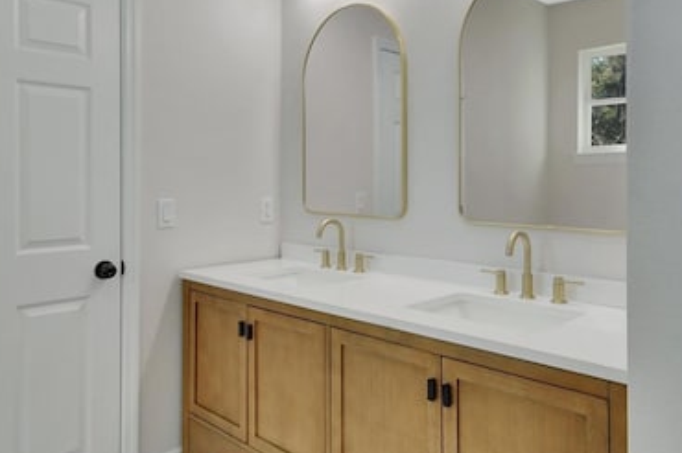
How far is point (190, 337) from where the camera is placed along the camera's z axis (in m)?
2.34

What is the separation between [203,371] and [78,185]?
0.85m

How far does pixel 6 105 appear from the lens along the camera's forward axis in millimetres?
1917

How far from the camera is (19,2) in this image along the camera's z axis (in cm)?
193

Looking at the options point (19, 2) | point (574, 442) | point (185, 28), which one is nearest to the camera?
point (574, 442)

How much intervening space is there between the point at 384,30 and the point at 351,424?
146cm

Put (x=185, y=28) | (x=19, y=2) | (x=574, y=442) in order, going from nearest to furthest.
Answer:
(x=574, y=442) < (x=19, y=2) < (x=185, y=28)

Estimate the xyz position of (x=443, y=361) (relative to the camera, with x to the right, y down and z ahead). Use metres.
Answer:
(0.26, 0.33, 1.40)

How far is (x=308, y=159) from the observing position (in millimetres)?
2561

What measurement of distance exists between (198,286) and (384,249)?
0.75 metres

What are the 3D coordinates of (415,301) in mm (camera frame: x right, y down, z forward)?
(237, 229, 1749)

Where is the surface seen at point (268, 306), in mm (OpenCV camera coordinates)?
(-235, 263, 1919)

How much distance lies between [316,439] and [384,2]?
162 cm

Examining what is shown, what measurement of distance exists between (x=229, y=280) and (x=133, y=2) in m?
1.12

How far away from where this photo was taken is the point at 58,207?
2.05 metres

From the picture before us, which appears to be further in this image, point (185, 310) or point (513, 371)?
point (185, 310)

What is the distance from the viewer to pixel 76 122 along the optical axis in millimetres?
2075

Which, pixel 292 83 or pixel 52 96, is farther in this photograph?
pixel 292 83

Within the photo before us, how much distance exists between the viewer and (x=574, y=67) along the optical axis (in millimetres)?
1660

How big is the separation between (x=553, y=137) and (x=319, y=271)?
1.12 metres

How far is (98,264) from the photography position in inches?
85.2

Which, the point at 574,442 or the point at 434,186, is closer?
the point at 574,442

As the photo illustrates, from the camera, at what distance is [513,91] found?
5.95 ft
